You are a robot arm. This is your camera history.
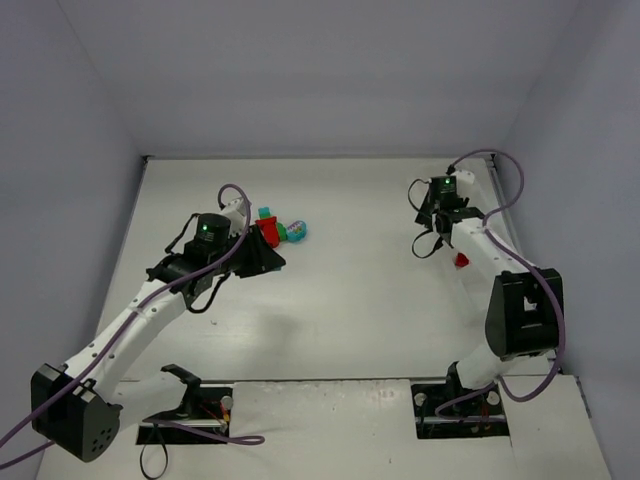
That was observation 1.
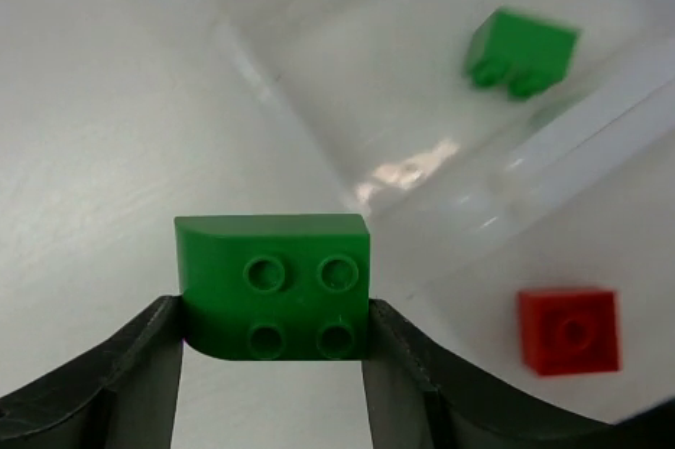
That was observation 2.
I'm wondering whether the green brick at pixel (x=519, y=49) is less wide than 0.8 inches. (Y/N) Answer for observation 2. N
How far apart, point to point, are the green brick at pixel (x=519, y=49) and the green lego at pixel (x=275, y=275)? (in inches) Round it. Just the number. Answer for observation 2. 6
